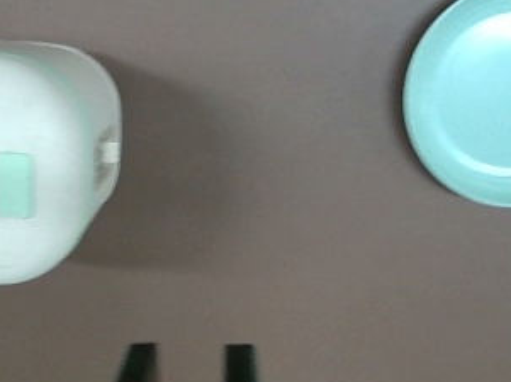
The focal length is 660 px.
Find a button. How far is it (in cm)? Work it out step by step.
Location: (12, 168)
Edges: (13, 153), (13, 218)
Size in pixels = 218 - 153 = 65 px
Actual size ≈ 4.4 cm
Depth = focal length × actual size / size in pixels = 660 × 4.4 / 65 = 44.7 cm
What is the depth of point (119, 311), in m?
0.639
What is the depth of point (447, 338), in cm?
62.6
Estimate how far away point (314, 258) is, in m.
0.617
